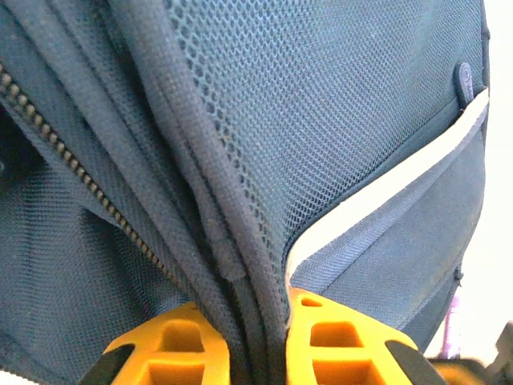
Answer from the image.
Are my jaws positioned on the left of the zipper teeth at 18,103? no
Across the image, toward the zipper teeth at 18,103, which way does the backpack at 221,154 need to go? Left or right? left
